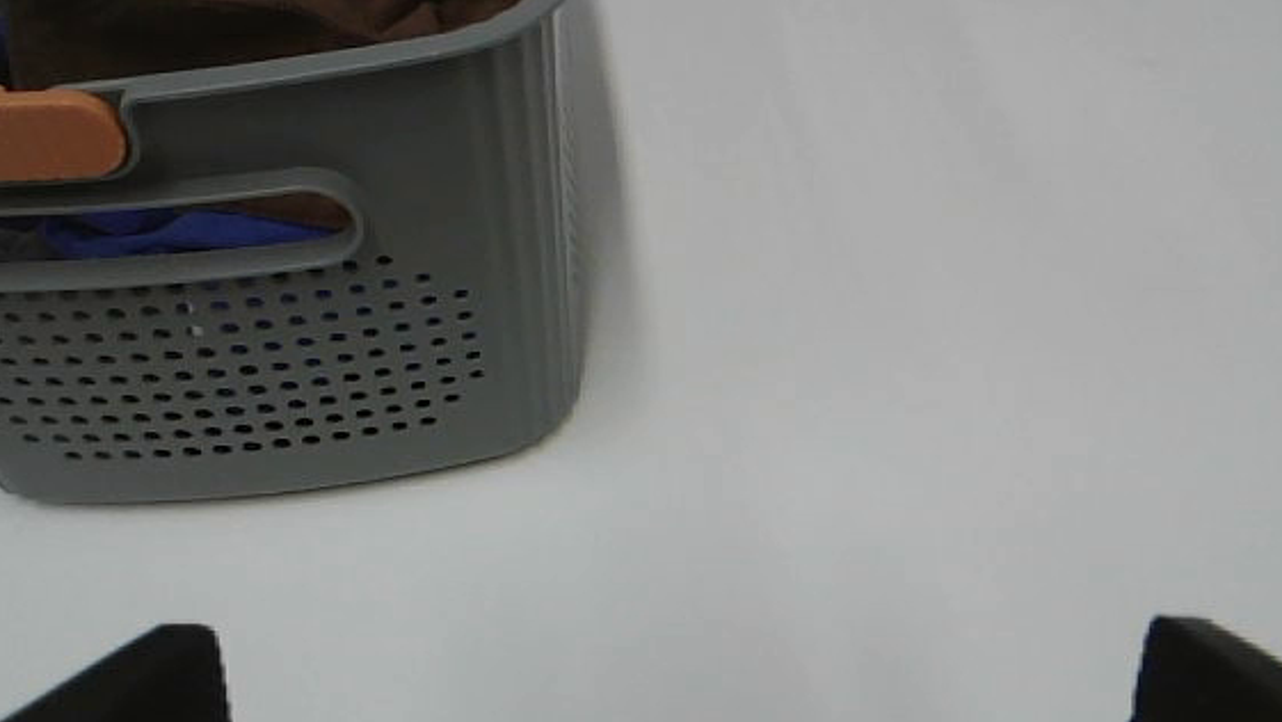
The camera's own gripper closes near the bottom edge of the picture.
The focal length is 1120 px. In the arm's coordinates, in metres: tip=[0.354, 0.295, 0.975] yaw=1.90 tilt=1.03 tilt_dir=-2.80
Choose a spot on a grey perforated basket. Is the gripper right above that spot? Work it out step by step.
Grey perforated basket: pixel (277, 364)
Spot straight below the gripper: below the picture
Error right in the picture ~ -0.131 m
Error up in the picture ~ 0.191 m
Picture right, in the arm's axes = (cos(yaw), sin(yaw)) = (cos(1.90), sin(1.90)) = (-0.323, 0.946)
Picture up, in the arm's axes = (-sin(yaw), cos(yaw)) = (-0.946, -0.323)
Move = error right * picture right + error up * picture up = -0.131 * (-0.323, 0.946) + 0.191 * (-0.946, -0.323) = (-0.138, -0.186) m
Goal = tip + move = (0.354, 0.295) + (-0.138, -0.186) = (0.216, 0.109) m
Distance to move = sqrt((-0.138)**2 + (-0.186)**2) = 0.232 m
Lined up (within 0.02 m)? 0.232 >= 0.02, so no
